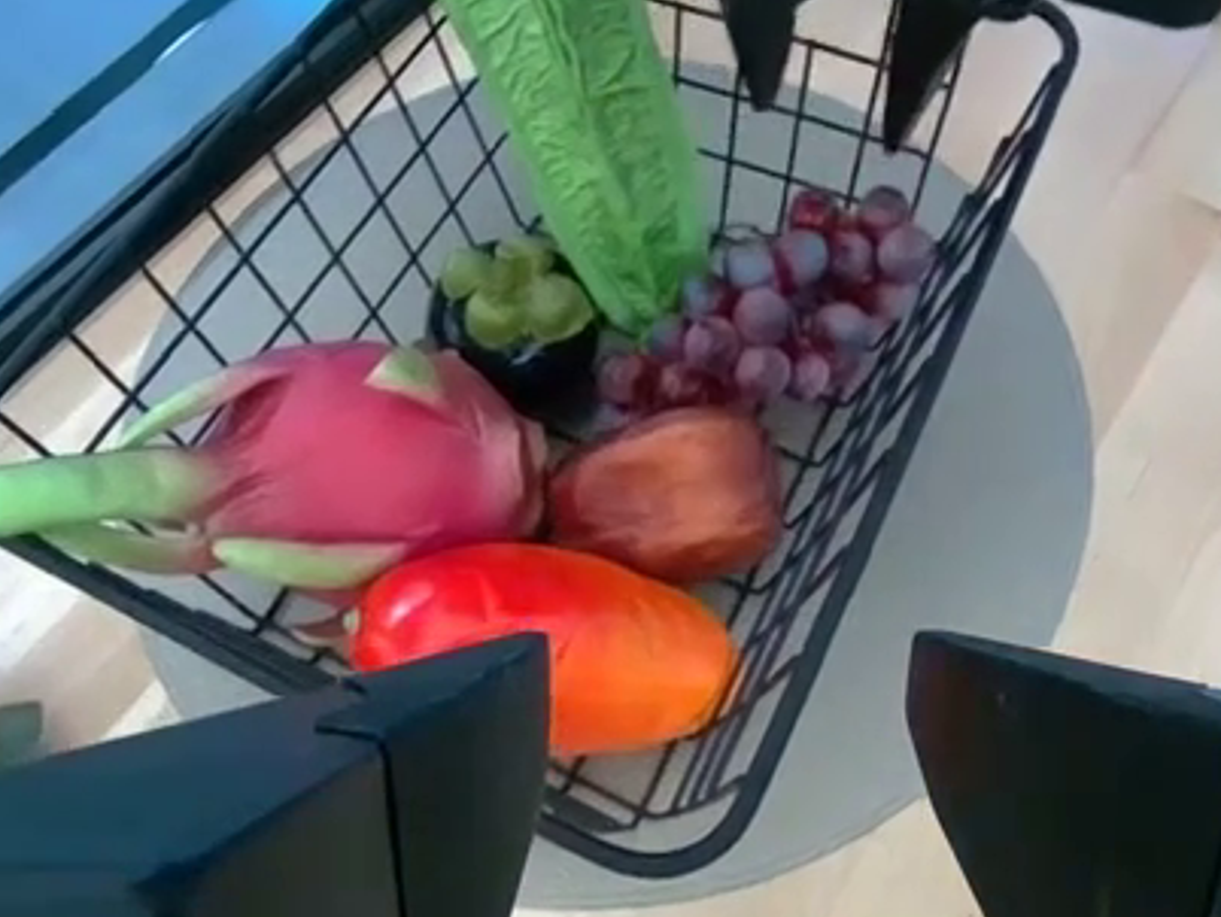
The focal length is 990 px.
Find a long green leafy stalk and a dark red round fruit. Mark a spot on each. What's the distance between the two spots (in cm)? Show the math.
Long green leafy stalk: pixel (584, 122), depth ≈ 30.3 cm
Dark red round fruit: pixel (666, 490), depth ≈ 28.7 cm
Offset across the image ≈ 11.7 cm
Depth offset = 30.3 - 28.7 = 1.6 cm
Straight-line distance = √(offset across the image² + depth offset²) = √(11.7² + 1.6²) = 11.8 cm
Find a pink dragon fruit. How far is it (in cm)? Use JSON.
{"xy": [341, 453], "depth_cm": 24.9}
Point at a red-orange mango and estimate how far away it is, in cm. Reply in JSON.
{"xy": [627, 654], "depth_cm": 25.1}
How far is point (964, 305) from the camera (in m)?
0.260
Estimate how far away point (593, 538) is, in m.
0.291
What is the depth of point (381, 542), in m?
0.250
